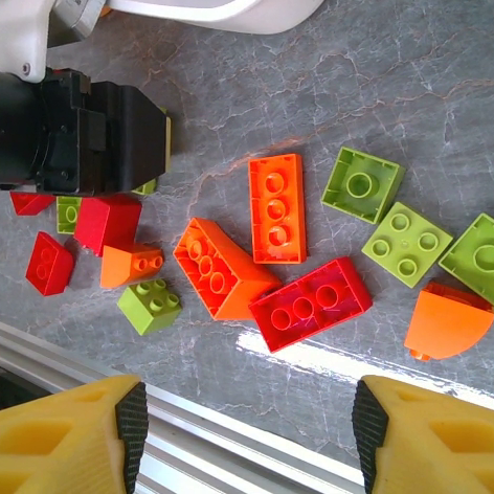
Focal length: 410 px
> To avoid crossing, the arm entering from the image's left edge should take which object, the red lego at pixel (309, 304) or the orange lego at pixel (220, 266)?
The orange lego
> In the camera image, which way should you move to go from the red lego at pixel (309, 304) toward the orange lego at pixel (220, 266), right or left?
Left
